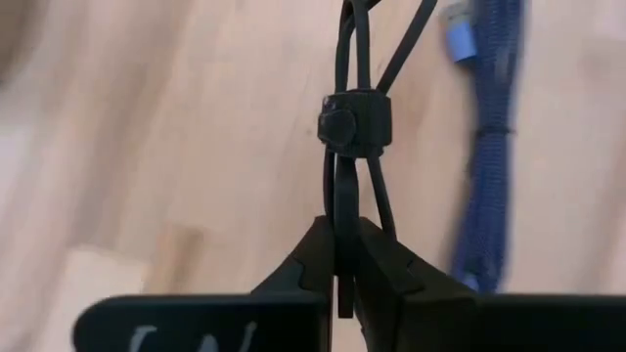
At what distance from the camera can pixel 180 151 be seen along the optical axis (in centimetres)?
16.3

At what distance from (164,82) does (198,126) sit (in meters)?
0.029

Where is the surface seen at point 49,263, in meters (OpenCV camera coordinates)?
(-0.137, 0.044, 0.161)

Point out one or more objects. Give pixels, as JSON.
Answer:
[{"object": "black bundled cable", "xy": [354, 123]}]

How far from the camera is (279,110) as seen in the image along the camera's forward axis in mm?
165

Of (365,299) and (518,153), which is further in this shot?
(518,153)

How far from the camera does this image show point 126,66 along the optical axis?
0.532 feet

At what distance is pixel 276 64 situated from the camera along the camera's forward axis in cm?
16.5

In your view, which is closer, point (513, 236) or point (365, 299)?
point (365, 299)

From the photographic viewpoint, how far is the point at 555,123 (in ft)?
0.562

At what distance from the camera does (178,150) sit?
163 mm

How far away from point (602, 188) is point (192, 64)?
9.09 inches

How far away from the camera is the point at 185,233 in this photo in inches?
6.43

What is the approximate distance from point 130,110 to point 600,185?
0.255 metres

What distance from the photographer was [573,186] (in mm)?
172

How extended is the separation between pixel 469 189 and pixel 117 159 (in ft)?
0.605

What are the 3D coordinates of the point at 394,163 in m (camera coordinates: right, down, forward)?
(0.042, -0.008, 0.168)
